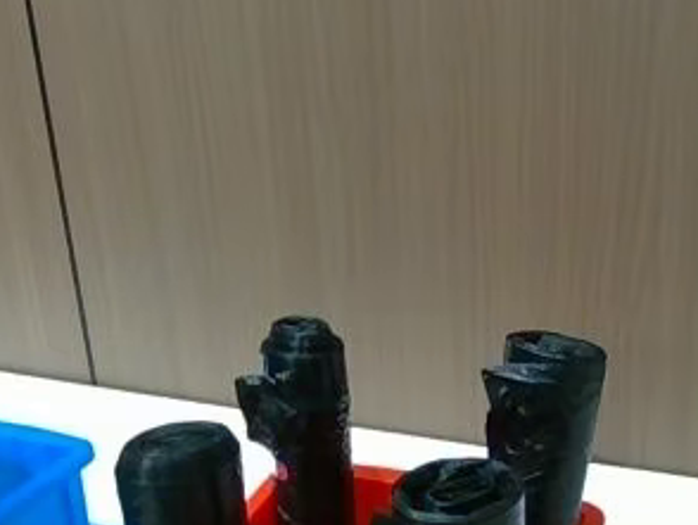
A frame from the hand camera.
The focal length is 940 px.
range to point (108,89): 69.7 centimetres.
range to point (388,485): 48.7 centimetres.
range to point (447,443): 66.8 centimetres.
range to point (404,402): 67.6 centimetres.
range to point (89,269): 75.5 centimetres.
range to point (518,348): 41.1 centimetres.
